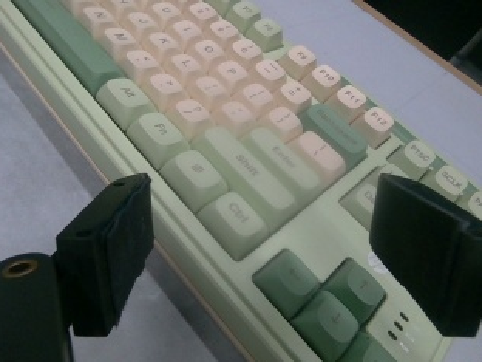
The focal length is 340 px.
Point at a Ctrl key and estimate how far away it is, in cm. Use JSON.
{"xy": [227, 217], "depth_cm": 12.1}
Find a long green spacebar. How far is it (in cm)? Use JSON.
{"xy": [81, 51], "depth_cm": 14.9}
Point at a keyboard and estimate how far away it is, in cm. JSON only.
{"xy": [192, 101], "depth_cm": 15.0}
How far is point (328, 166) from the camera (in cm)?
15.1
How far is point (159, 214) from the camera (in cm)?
12.3
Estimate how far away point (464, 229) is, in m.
0.07
